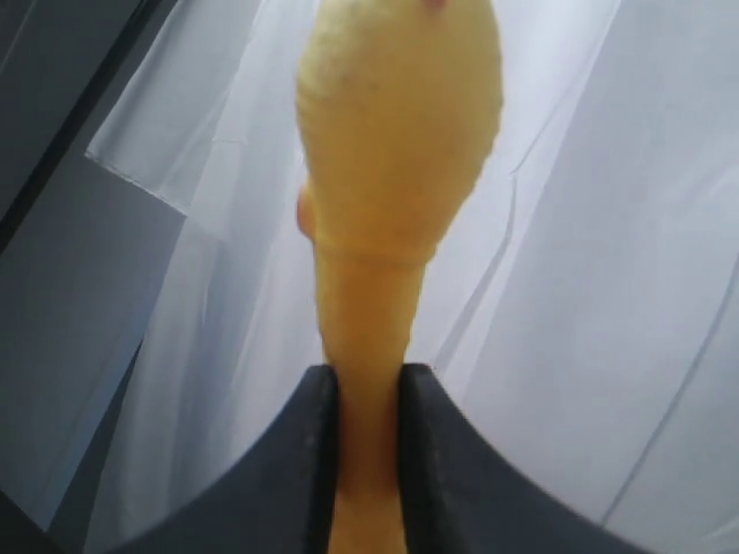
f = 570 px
Input: distance from camera to the yellow rubber chicken seen at x=398, y=139?
Output: 0.085m
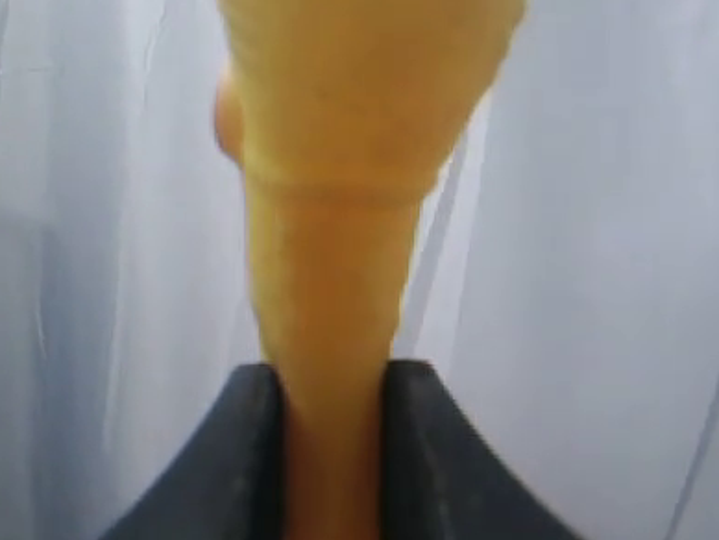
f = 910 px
Input: distance from camera to the rubber chicken seen at x=372, y=0?
Output: 0.084m
